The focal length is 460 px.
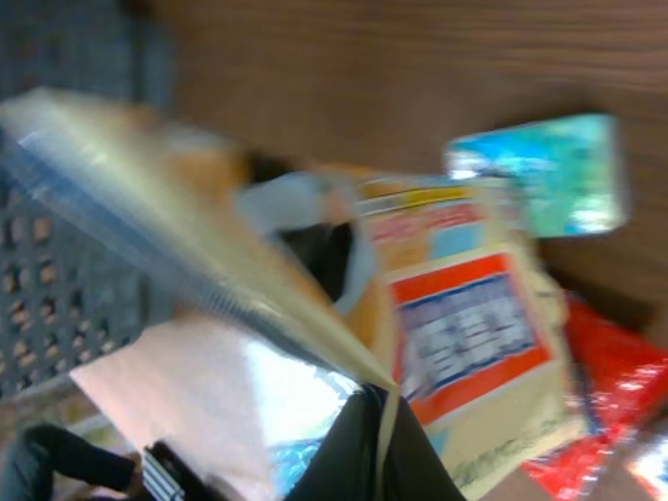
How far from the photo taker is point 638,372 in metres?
0.19

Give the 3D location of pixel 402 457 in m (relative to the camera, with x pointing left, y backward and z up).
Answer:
(-0.010, -0.066, -0.030)

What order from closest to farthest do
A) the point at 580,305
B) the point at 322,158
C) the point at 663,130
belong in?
the point at 663,130, the point at 580,305, the point at 322,158

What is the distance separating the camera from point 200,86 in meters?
0.43

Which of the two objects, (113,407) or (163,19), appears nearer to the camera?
(163,19)

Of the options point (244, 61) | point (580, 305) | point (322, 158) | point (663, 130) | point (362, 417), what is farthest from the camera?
point (244, 61)

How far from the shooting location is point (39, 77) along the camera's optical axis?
14.68 inches

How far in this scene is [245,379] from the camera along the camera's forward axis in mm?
461

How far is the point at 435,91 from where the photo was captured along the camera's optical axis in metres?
0.27

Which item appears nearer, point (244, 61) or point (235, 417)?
point (244, 61)

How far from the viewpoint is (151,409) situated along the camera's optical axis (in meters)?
0.63

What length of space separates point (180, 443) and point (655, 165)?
0.58m

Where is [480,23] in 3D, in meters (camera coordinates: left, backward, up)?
(-0.080, -0.244, 0.124)

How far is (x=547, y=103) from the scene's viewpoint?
22.7cm

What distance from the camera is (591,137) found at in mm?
194

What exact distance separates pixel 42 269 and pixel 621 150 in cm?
43.8

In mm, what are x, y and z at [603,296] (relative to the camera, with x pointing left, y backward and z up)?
(-137, -222, -24)

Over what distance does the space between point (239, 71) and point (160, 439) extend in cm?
48.3

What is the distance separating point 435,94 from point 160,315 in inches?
15.56

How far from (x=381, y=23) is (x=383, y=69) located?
2.8 cm

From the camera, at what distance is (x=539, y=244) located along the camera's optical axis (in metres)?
0.24

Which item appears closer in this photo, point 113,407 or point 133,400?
point 133,400

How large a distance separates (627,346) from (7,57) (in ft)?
1.44
